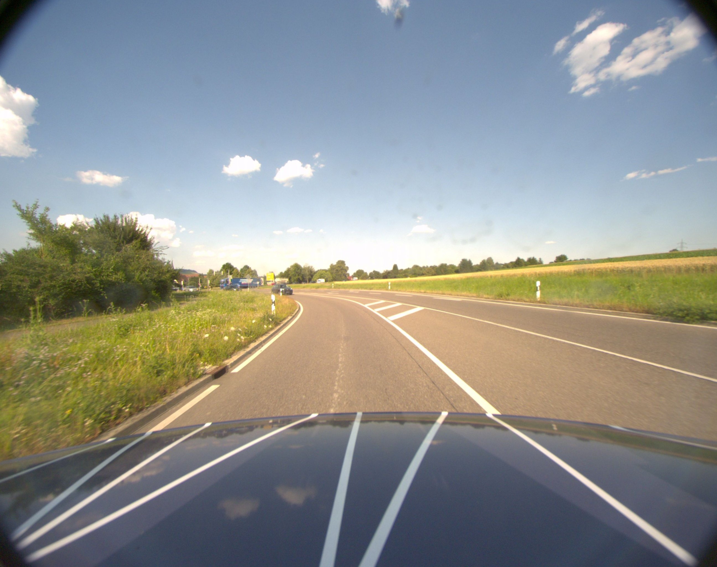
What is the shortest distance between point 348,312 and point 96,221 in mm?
29306

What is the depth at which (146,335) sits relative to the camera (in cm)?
654

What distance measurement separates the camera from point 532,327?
7.73 m

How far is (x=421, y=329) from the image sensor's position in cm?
821

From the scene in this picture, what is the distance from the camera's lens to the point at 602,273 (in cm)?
1885

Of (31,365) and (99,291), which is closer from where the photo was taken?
(31,365)

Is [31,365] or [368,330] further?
[368,330]

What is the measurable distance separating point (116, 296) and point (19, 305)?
3966 mm

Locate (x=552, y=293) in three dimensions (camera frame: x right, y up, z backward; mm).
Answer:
(10935, -392, -14309)

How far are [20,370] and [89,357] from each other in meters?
0.72

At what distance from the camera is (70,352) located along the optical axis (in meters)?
4.67

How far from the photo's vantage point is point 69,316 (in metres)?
11.7

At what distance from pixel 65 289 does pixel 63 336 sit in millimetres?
6114

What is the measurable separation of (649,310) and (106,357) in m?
14.2

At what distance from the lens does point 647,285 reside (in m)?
11.6

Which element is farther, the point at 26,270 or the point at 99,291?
the point at 99,291

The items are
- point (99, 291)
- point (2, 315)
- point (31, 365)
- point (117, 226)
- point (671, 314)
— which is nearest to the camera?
point (31, 365)

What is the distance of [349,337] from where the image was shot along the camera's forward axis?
760cm

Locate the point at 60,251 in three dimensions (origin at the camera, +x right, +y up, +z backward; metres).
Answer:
(-14.13, 1.65, -11.90)

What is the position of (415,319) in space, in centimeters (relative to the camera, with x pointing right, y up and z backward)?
(227, -136, -1027)

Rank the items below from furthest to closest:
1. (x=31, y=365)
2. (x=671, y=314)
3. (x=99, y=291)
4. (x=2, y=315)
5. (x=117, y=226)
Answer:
(x=117, y=226)
(x=99, y=291)
(x=2, y=315)
(x=671, y=314)
(x=31, y=365)

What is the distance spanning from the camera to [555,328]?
732cm

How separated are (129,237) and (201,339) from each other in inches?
1152
